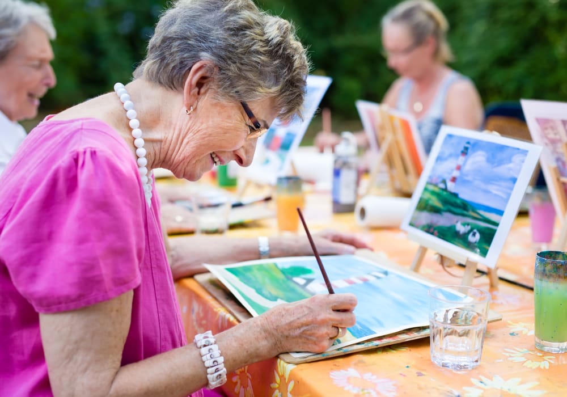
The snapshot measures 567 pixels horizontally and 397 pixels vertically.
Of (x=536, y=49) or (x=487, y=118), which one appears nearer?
(x=487, y=118)

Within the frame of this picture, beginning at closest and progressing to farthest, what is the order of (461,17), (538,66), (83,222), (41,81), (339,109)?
(83,222), (41,81), (538,66), (461,17), (339,109)

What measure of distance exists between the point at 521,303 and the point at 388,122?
1291 millimetres

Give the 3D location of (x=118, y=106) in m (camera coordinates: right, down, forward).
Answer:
(-0.33, -0.18, 1.16)

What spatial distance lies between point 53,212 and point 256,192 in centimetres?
184

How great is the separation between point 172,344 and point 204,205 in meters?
1.01

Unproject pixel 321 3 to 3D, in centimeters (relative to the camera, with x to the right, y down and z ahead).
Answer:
(69, -351, 1048)

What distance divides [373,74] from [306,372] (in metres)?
9.66

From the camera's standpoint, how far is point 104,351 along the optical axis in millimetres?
918

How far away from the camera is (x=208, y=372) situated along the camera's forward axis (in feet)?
3.33

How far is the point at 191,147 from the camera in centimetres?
121

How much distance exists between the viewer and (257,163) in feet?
8.39

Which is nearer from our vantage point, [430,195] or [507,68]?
[430,195]

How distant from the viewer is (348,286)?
1.39 m

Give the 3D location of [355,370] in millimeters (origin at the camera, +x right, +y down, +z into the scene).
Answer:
(129, 309, 1043)

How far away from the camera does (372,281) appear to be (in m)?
1.43

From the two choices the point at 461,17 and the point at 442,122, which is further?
the point at 461,17

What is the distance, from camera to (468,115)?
10.6 ft

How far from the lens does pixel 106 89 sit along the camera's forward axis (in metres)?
8.93

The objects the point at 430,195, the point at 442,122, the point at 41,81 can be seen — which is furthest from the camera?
the point at 442,122

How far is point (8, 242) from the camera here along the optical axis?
92 cm

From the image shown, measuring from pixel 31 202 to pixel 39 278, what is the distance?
0.12 meters

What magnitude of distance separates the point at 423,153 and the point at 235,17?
149cm
